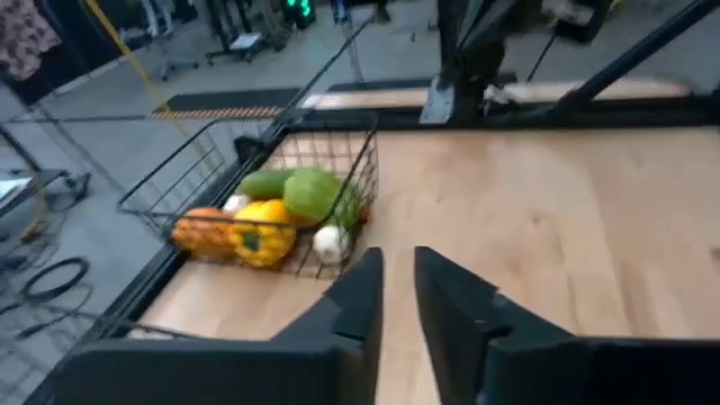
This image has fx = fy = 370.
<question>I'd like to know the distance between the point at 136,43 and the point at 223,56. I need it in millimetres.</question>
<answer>1161 millimetres</answer>
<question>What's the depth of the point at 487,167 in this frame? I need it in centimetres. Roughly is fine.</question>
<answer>56 centimetres</answer>
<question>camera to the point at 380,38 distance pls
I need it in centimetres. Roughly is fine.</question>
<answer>400 centimetres</answer>
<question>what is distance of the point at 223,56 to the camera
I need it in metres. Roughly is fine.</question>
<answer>4.62 metres</answer>
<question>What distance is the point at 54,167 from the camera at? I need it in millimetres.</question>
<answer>2924 millimetres</answer>
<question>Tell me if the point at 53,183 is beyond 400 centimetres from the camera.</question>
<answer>No</answer>
